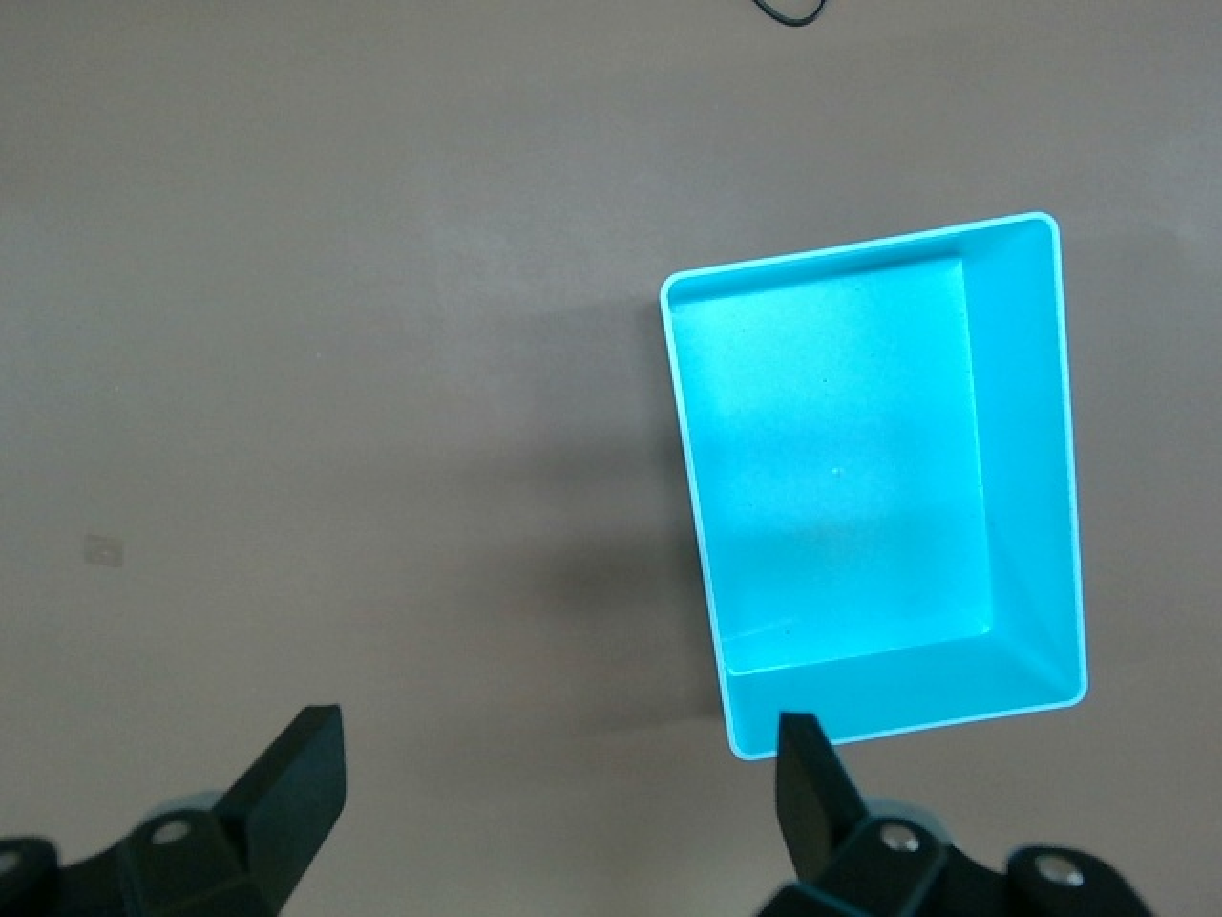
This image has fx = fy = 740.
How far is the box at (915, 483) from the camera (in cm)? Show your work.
Physical size: about 25.3 cm
Opposite edges: (695, 518), (1074, 458)
Size in the image = sqrt((1074 - 695)^2 + (518 - 458)^2) = 384 px
Distance = focal length * physical size / size in the image = 740 * 25.3 / 384 = 48.8 cm
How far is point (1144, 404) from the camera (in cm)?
55.6
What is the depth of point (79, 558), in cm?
56.4
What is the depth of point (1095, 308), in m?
0.55
